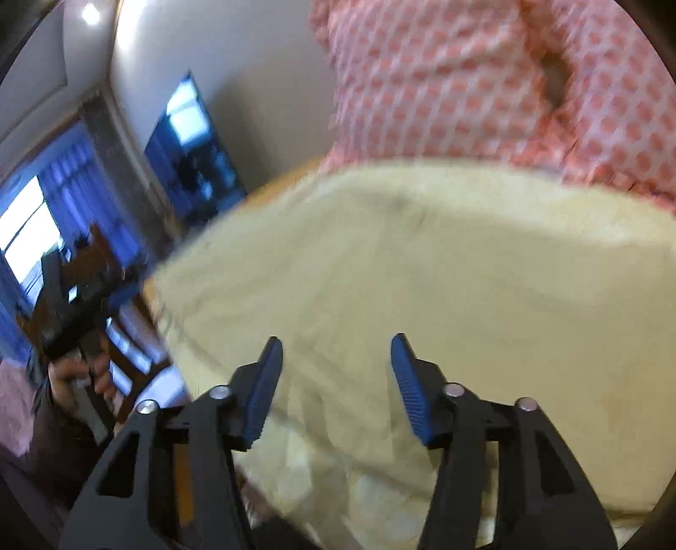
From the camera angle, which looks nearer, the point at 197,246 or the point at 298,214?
the point at 298,214

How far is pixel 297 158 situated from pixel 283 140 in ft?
0.277

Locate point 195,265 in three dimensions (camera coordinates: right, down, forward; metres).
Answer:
(-0.223, -0.015, 0.365)

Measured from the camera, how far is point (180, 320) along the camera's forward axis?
0.860 feet

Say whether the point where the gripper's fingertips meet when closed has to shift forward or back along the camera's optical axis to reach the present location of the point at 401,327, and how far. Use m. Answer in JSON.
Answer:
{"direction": "forward", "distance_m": 0.034}

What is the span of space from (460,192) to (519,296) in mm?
181

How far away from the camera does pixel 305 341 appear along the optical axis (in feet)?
0.600

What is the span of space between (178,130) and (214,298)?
3.567ft

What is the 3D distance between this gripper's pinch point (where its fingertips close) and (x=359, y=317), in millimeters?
57

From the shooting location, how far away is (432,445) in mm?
61

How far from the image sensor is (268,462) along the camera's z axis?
0.117 metres

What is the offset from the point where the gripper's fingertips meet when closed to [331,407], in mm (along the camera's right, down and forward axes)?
(-4, 39, 6)

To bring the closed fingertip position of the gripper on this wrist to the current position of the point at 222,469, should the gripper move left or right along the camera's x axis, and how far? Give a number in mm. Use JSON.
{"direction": "left", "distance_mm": 28}

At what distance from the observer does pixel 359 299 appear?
19.8cm

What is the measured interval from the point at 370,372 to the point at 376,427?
3.6cm

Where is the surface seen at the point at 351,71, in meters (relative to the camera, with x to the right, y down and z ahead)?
(0.028, -0.401, 0.395)

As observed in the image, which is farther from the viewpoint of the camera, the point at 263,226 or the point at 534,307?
the point at 263,226

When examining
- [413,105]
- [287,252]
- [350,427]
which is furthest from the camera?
[413,105]

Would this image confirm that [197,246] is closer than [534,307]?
No

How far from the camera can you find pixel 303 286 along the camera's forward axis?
235mm

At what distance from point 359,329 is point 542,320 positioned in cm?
12.5

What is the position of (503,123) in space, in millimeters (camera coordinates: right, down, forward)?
(243, -222, 272)

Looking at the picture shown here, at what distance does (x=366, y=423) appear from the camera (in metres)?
0.121

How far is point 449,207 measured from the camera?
0.848 feet

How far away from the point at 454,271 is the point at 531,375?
0.100 metres

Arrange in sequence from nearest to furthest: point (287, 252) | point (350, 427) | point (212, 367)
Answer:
point (350, 427), point (212, 367), point (287, 252)

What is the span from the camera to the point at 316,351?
17.2cm
